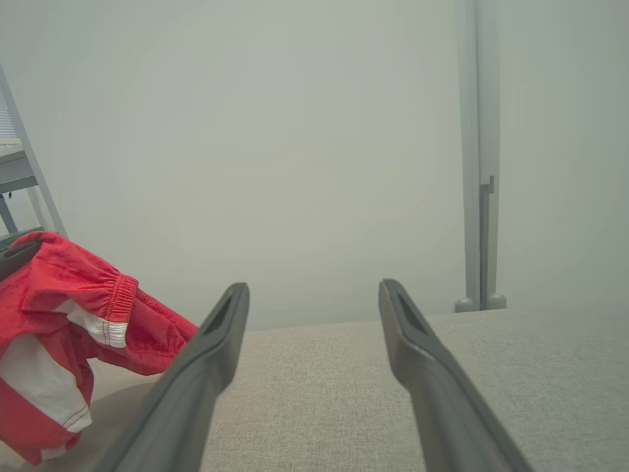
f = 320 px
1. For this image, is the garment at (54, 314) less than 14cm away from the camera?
No
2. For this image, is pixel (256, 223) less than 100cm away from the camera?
Yes
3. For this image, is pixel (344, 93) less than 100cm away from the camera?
Yes
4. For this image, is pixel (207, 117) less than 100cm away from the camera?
Yes
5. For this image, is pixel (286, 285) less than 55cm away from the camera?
No
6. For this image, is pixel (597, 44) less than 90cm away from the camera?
Yes
